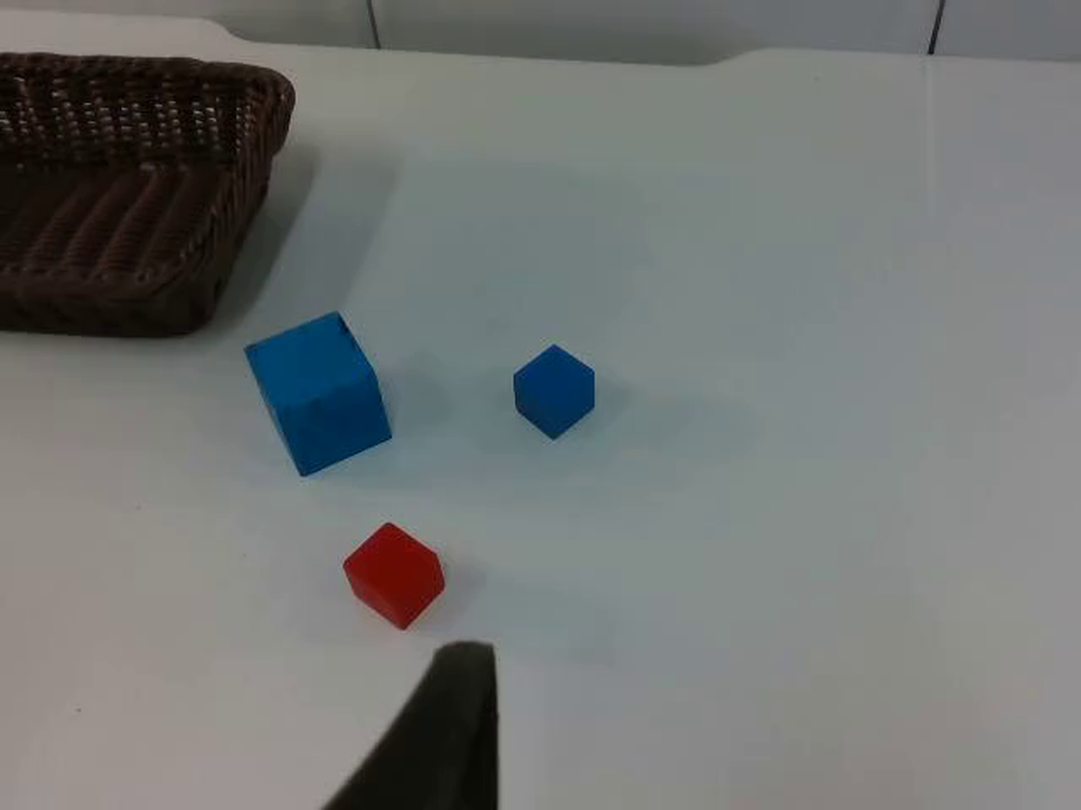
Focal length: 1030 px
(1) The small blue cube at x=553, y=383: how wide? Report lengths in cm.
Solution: About 4.0 centimeters, judging by the image.
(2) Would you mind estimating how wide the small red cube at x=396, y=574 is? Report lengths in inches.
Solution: My estimate is 1.5 inches.
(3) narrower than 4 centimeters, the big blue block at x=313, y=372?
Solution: No
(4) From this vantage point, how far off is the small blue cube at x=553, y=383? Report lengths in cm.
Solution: The camera is 49.5 centimeters from the small blue cube at x=553, y=383.
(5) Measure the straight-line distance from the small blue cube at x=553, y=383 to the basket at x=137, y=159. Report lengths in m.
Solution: Close to 0.339 meters.
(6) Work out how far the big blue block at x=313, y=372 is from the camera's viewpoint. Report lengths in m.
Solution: The big blue block at x=313, y=372 sits about 0.478 meters away.
